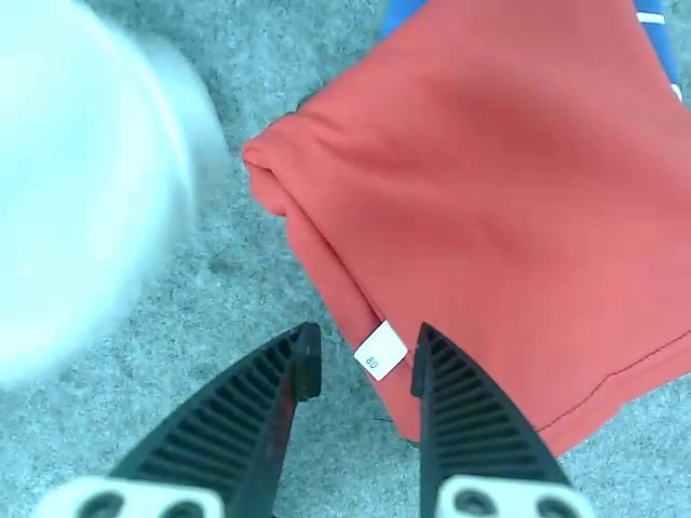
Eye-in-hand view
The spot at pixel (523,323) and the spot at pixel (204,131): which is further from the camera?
That would be the spot at pixel (204,131).
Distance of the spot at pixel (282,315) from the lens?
About 230 mm from the camera.
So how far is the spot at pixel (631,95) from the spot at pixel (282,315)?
Approximately 162 mm.
